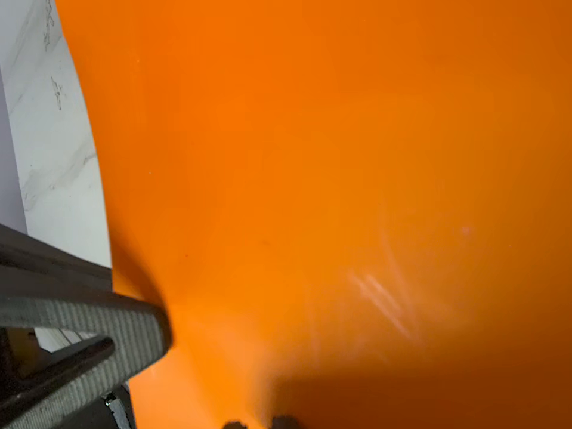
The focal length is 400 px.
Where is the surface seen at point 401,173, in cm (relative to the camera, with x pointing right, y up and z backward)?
(1.8, 0.6, -6.6)

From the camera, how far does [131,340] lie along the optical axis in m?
0.11

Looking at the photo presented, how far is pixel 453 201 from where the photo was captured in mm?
63

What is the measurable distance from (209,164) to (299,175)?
0.082 ft

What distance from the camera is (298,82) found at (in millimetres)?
74

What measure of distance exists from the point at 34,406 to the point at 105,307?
37mm

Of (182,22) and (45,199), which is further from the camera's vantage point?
(45,199)

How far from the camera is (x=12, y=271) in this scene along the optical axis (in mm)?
112

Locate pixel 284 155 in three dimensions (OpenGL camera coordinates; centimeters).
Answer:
(-0.1, 1.1, -7.9)

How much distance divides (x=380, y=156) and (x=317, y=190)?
1.4cm

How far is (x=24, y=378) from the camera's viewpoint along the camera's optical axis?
0.422 ft

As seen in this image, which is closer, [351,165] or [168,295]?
[351,165]

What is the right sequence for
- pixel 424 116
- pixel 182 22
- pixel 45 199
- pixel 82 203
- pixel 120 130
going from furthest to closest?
pixel 45 199 → pixel 82 203 → pixel 120 130 → pixel 182 22 → pixel 424 116

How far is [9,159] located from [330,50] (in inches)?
23.00

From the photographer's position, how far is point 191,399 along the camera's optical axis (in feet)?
0.40

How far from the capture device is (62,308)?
108 millimetres

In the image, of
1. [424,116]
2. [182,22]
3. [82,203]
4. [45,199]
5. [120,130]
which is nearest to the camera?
[424,116]

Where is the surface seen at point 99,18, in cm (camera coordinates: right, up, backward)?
(-4.9, 4.8, -10.2)

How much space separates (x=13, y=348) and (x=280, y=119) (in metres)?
0.12

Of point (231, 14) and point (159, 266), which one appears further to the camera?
point (159, 266)

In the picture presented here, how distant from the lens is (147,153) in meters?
0.10

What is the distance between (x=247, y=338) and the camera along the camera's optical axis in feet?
0.34
